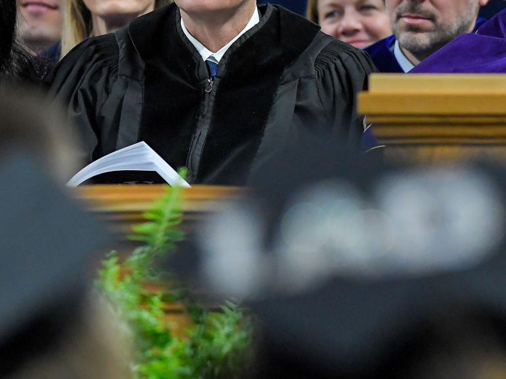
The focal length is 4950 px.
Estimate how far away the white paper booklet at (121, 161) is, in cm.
673.3
